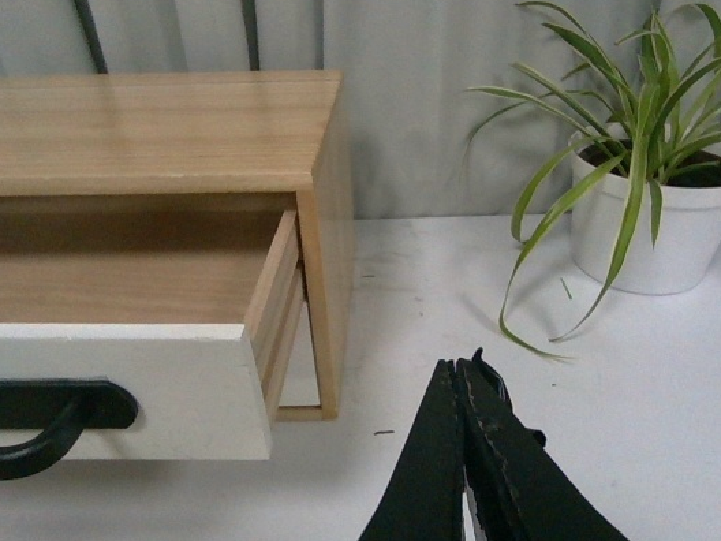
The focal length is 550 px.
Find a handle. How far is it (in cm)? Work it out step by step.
Position in the image: (64, 409)
Endpoints: (43, 382), (44, 469)
Span in the image = √((44 − 43)² + (469 − 382)²) = 87 px
True span ≈ 3.4 cm
Depth = focal length × true span / span in the image = 550 × 3.4 / 87 = 21.5 cm
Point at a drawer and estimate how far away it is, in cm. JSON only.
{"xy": [164, 297], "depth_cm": 35.4}
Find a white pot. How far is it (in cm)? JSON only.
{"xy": [698, 213], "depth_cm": 49.8}
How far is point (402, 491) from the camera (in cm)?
6.8
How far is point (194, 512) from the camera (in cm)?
36.6
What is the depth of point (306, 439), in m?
0.413
